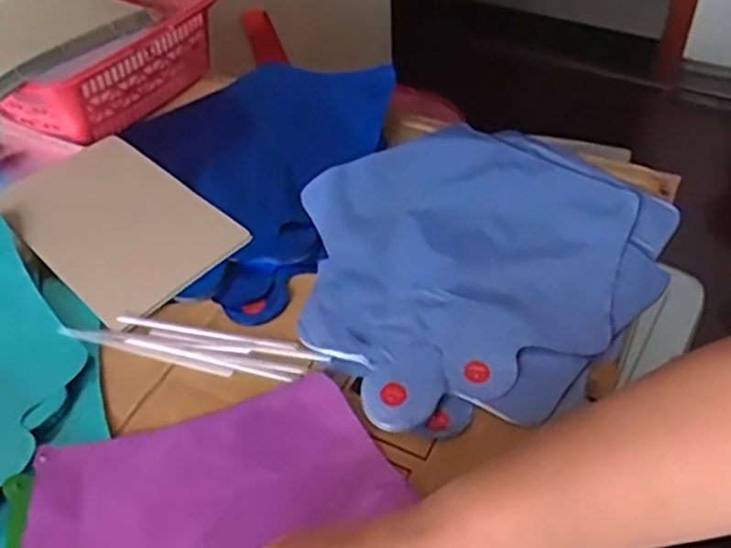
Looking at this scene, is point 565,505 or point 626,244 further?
point 626,244

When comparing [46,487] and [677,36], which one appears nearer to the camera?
[46,487]

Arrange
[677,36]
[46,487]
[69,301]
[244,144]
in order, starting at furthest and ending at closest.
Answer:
[677,36] → [244,144] → [69,301] → [46,487]

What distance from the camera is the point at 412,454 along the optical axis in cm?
41.0

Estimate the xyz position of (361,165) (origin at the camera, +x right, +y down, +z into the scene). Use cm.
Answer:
(-0.3, -8.3, 56.5)

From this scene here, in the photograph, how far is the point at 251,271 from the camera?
0.513 meters

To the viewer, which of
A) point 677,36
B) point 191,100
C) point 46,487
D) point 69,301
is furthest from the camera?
point 677,36

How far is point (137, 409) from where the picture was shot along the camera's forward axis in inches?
17.14

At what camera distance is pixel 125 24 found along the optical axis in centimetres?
64.9

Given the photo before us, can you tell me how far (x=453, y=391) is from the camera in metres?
0.430

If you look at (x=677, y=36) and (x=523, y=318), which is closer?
(x=523, y=318)

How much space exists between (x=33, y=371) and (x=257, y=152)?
0.840 feet

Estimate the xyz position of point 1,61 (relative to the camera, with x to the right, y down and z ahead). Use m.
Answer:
(-0.322, -0.188, 0.653)

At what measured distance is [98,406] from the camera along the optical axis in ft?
1.426

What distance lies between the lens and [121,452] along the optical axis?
40.8 cm

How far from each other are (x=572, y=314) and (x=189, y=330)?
0.245m

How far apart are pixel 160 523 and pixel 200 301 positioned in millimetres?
164

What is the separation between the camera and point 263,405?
433 millimetres

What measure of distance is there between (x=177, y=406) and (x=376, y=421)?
0.118 metres

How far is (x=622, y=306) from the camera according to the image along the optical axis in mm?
483

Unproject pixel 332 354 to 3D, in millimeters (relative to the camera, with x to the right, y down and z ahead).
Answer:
(-21, 49, 454)

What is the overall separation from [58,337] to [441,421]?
24.8 cm

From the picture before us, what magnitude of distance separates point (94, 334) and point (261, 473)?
154 millimetres
